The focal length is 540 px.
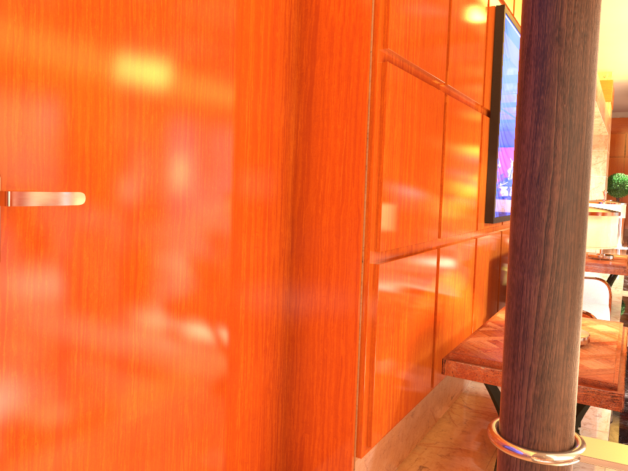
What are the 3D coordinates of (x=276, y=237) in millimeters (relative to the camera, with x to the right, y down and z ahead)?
(-152, 96, 2188)

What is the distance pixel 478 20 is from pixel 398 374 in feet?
7.04

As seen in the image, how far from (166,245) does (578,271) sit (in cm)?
156

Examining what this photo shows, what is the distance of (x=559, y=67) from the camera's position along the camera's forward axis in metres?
0.21

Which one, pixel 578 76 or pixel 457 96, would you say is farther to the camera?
pixel 457 96

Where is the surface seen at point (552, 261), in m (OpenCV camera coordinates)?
(0.09, 0.02, 0.21)

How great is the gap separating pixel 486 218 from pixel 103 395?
2.84m

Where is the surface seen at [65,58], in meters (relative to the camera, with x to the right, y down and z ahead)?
(-0.61, -0.38, 1.34)

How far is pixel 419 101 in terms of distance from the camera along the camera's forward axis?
246 centimetres

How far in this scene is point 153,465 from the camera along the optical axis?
5.50 feet

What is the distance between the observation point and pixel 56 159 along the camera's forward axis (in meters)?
1.34

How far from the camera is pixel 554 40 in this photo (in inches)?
8.3

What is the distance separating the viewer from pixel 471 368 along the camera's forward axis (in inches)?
94.9

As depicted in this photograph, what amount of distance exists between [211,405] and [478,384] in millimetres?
2461

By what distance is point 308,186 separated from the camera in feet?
7.33

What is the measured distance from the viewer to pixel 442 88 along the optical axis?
2807 millimetres

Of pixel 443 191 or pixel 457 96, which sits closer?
pixel 443 191

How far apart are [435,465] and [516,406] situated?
274 cm

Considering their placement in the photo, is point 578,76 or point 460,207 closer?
point 578,76

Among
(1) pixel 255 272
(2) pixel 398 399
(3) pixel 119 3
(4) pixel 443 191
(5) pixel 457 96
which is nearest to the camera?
(3) pixel 119 3

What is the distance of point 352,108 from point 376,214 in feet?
1.40

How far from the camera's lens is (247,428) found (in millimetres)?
2092

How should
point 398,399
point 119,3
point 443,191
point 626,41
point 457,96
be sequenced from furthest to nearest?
point 626,41 → point 457,96 → point 443,191 → point 398,399 → point 119,3
